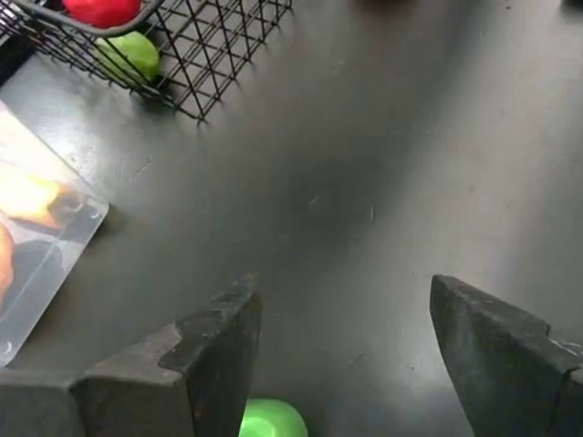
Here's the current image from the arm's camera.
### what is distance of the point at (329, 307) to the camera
0.272 m.

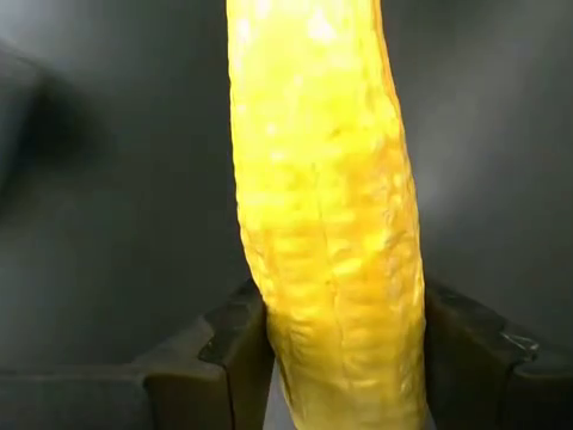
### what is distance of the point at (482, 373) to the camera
0.064 m.

